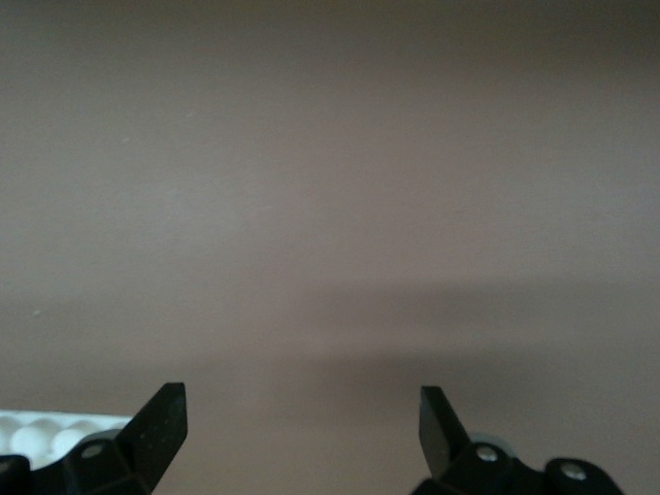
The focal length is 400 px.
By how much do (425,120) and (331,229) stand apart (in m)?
0.117

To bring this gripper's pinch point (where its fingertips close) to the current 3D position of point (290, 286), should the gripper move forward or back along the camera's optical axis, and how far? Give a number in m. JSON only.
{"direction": "forward", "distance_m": 0.160}

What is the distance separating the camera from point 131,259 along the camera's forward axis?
325 mm

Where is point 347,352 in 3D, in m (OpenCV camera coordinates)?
(0.012, 0.083, 0.323)

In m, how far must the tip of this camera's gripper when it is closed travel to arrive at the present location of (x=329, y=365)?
0.163

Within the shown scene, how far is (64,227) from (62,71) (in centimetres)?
12.9

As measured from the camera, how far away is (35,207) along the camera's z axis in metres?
0.327

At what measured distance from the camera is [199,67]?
1.067 ft

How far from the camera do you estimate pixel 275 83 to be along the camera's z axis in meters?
0.324

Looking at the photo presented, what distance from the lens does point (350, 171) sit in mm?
323

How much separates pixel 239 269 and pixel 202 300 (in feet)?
0.130

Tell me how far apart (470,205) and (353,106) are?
12.4 centimetres

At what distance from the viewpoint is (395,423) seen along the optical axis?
1.057 ft

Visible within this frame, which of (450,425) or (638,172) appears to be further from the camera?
(638,172)

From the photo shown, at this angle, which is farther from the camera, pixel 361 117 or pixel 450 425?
pixel 361 117

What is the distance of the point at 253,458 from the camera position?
1.061 feet

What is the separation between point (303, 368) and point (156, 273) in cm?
14.3

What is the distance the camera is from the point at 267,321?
0.324 m

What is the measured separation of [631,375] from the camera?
12.57 inches

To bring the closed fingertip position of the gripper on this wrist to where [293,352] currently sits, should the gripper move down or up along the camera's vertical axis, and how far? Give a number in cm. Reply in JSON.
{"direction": "down", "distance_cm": 2.4}

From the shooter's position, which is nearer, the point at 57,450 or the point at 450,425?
the point at 450,425

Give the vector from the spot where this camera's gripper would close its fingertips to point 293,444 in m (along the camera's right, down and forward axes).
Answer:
(-0.021, 0.100, 0.159)

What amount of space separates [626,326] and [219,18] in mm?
416

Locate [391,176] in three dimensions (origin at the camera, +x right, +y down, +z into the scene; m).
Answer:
(0.047, -0.058, 0.322)

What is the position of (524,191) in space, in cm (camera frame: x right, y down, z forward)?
(15.5, -4.7, 32.1)
